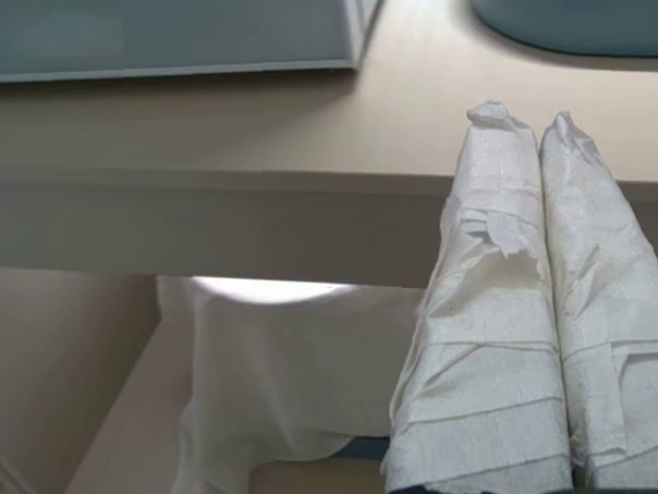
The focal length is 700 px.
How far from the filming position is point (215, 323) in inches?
29.00

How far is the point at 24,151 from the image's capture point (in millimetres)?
467

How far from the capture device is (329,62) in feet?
1.50

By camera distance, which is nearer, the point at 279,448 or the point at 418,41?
the point at 418,41

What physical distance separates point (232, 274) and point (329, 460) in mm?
405

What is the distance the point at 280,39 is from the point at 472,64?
0.413ft

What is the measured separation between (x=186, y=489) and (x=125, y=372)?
7.66 inches

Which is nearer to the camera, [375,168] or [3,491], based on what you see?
[375,168]

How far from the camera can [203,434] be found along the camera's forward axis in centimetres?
81.6

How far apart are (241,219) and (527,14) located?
9.14 inches

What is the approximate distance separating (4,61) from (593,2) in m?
0.40

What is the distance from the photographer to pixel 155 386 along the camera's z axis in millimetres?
961

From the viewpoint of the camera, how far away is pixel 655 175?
0.36 m

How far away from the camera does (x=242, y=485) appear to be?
0.83 meters

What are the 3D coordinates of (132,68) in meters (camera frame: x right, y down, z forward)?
(-0.129, -0.120, 0.499)

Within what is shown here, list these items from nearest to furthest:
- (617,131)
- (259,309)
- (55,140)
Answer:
1. (617,131)
2. (55,140)
3. (259,309)

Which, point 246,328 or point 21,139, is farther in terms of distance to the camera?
point 246,328

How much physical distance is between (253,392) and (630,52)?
1.684ft

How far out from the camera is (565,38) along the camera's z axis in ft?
1.47

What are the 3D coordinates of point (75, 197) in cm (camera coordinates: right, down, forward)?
(-15.2, -3.2, 47.3)

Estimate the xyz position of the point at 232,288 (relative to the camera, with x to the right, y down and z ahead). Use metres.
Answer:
(-0.089, 0.039, 0.715)

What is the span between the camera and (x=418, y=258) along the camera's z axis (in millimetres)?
440

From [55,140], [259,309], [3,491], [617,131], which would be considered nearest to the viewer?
[617,131]
